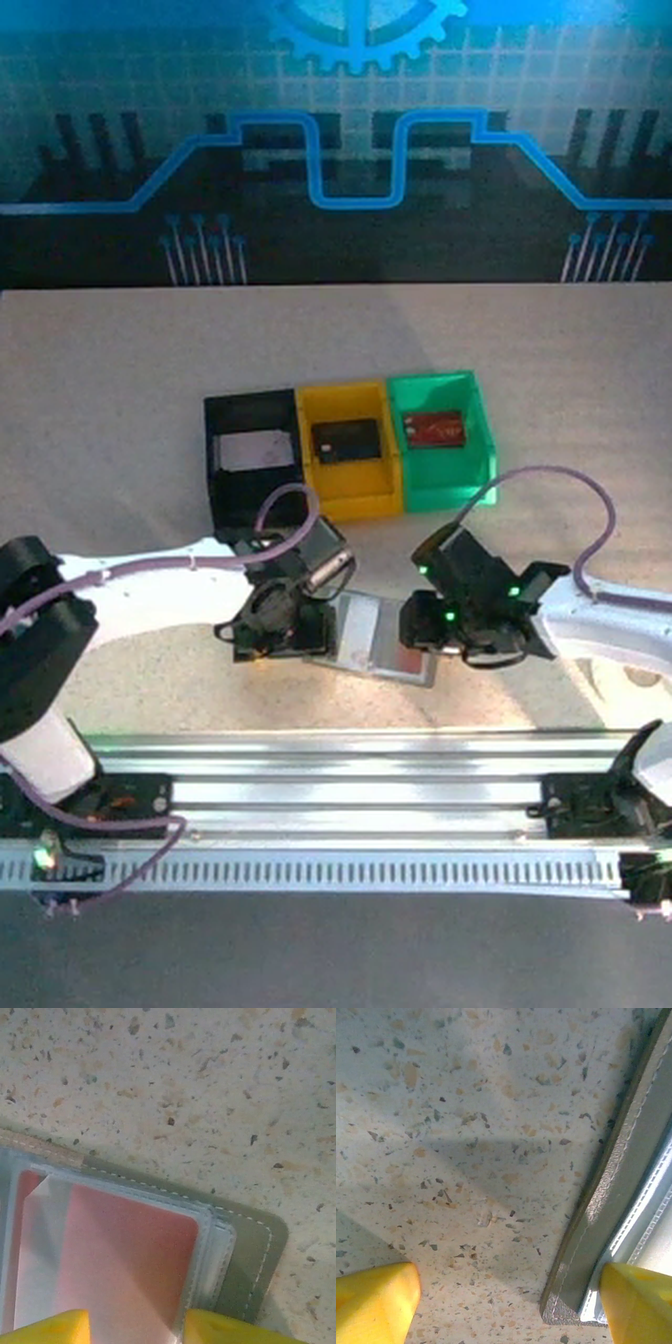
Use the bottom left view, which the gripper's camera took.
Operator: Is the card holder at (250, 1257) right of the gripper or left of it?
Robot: Right.
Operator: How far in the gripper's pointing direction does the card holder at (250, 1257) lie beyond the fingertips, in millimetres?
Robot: 7 mm.
